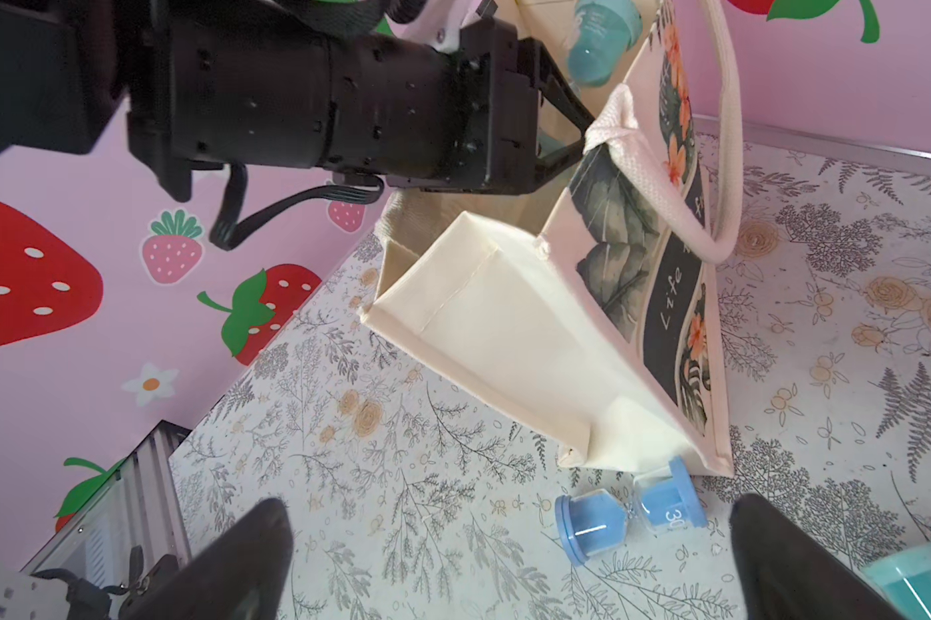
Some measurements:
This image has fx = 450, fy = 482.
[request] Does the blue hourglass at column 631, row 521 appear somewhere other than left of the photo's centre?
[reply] yes
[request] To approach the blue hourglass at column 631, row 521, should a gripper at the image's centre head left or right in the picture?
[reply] right
